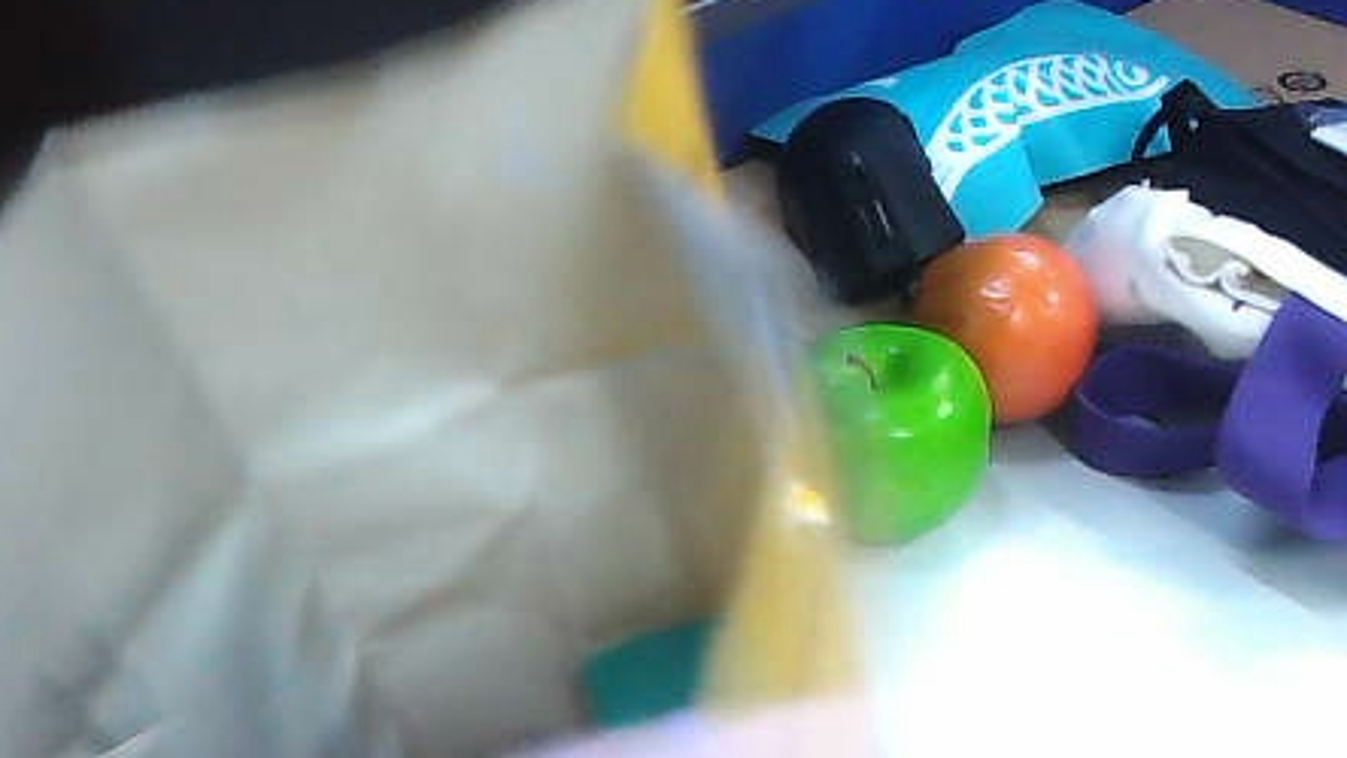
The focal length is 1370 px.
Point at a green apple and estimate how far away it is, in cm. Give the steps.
Position in the image: (908, 413)
Edge pixels: (888, 325), (931, 527)
Size in pixels = sqrt((931 - 888)^2 + (527 - 325)^2) = 207 px
True size ≈ 7.6 cm
Distance from the camera = focal length * true size / size in pixels = 1370 * 7.6 / 207 = 50.3 cm
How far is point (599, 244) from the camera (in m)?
0.239
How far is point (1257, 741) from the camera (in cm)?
44.8
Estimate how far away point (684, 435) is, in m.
0.257
